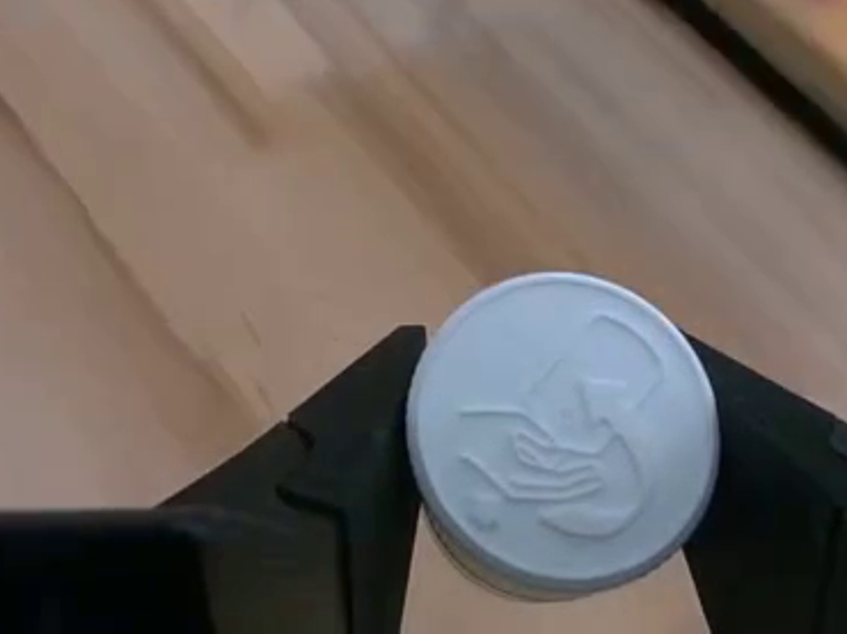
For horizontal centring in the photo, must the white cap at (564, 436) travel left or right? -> left
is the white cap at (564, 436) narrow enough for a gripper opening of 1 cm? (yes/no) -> no
